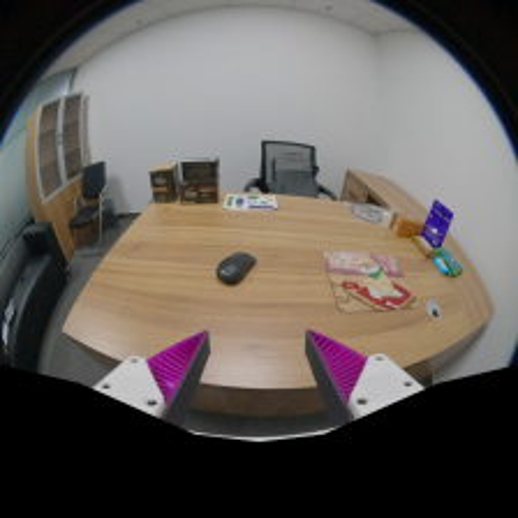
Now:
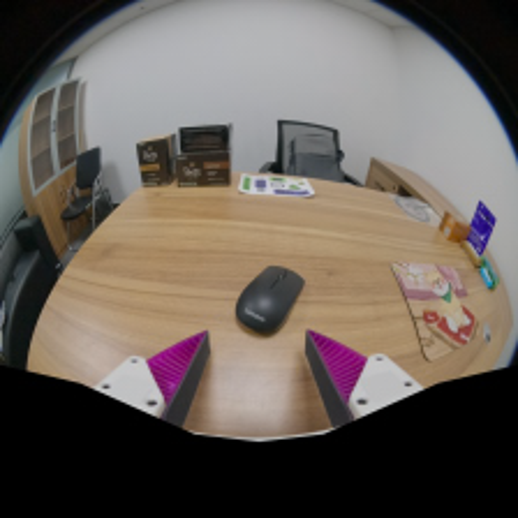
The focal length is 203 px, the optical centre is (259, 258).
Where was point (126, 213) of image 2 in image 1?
[145, 222]
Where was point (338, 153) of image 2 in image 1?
[314, 168]
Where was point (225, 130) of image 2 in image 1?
[213, 165]
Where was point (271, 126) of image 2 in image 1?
[257, 145]
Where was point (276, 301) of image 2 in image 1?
[236, 268]
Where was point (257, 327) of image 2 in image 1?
[226, 279]
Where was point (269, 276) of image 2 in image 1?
[235, 256]
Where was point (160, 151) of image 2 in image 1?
[168, 178]
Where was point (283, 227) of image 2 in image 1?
[249, 231]
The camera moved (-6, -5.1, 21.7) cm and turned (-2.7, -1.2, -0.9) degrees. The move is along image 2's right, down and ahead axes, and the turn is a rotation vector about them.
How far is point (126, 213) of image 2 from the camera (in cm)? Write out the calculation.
Match in image 1: (145, 222)
Lens distortion: too large to triangulate
Depth ≈ 40.4 cm
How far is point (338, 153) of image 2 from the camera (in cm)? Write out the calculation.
Match in image 1: (314, 168)
Lens distortion: too large to triangulate
Depth ≈ 105.8 cm
